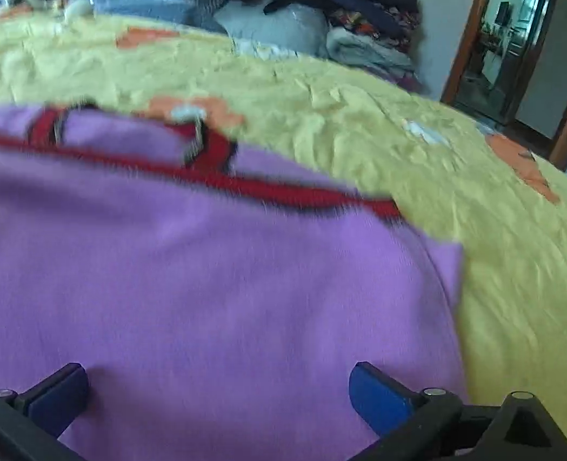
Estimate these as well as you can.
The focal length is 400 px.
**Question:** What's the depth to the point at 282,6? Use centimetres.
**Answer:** Around 172.2 cm

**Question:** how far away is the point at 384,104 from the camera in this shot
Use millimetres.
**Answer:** Around 495 mm

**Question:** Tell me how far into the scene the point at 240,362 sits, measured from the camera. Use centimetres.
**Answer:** Around 15.4 cm

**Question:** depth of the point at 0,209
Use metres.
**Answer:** Around 0.186 m

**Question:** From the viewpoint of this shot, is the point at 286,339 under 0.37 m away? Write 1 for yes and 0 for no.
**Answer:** 1

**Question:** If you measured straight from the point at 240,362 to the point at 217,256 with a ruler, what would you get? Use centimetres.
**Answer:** Around 6.1 cm

